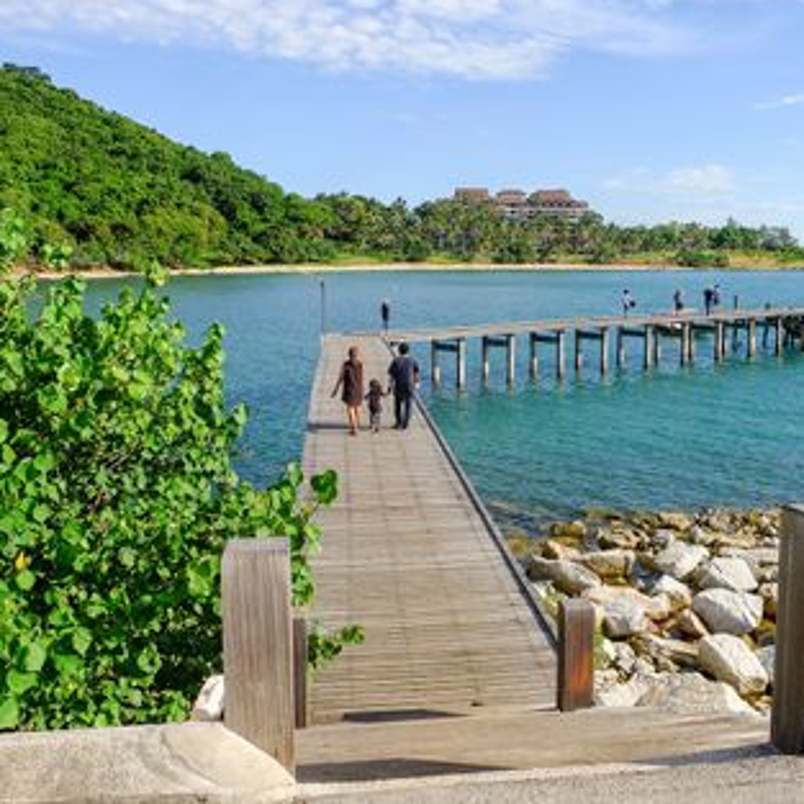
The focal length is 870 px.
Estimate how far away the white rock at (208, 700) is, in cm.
432.2
